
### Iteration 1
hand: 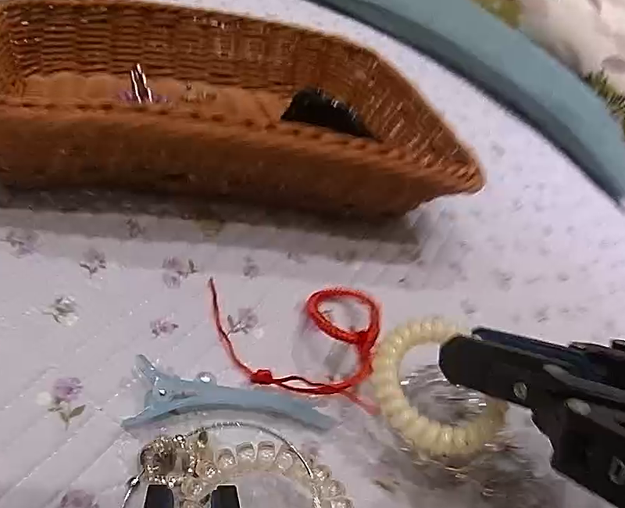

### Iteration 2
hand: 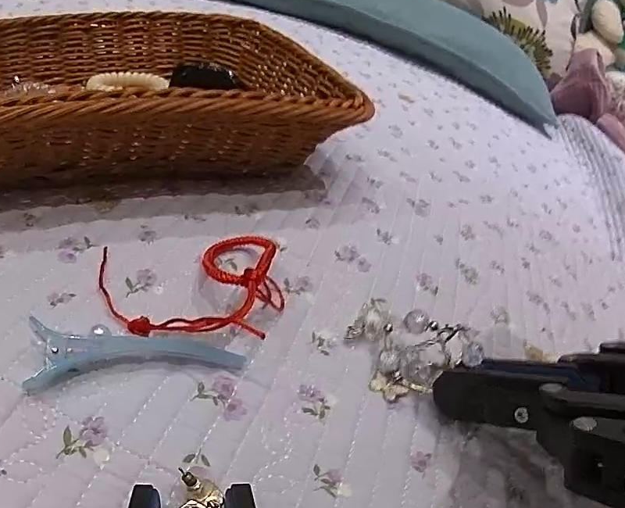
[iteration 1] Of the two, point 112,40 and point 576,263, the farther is point 576,263.

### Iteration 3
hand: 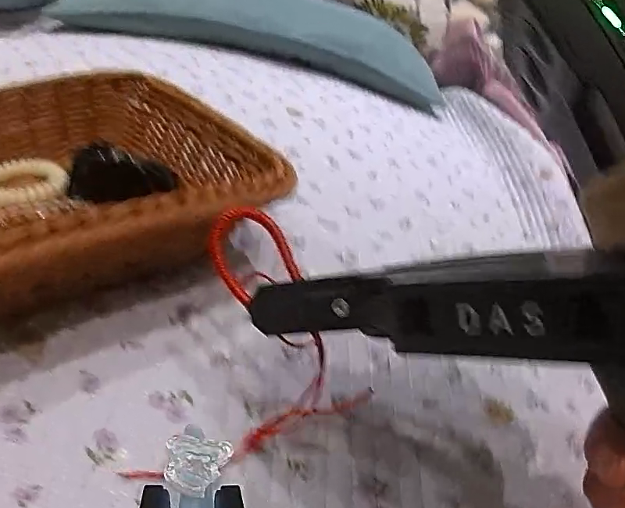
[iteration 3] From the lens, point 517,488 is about 7.8 inches away.
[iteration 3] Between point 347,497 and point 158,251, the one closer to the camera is point 347,497.
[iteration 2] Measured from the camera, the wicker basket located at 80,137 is 7.9 inches away.
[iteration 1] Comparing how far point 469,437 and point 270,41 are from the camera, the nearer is point 469,437.
